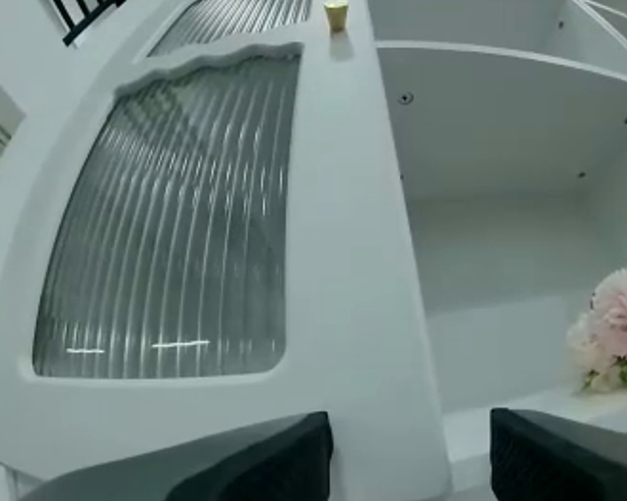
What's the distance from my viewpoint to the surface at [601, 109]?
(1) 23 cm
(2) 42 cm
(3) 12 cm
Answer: (1) 23 cm
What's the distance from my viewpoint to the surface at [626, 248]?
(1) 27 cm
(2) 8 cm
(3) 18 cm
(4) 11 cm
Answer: (1) 27 cm
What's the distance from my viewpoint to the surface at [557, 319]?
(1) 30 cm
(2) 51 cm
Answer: (1) 30 cm
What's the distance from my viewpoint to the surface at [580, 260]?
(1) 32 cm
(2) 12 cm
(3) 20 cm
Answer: (1) 32 cm
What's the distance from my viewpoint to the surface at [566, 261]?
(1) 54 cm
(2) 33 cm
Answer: (2) 33 cm
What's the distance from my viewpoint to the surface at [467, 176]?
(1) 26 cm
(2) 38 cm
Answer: (2) 38 cm
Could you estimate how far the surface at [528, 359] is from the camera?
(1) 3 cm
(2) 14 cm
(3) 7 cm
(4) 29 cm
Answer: (4) 29 cm
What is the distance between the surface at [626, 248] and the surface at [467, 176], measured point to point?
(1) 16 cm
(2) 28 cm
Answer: (2) 28 cm
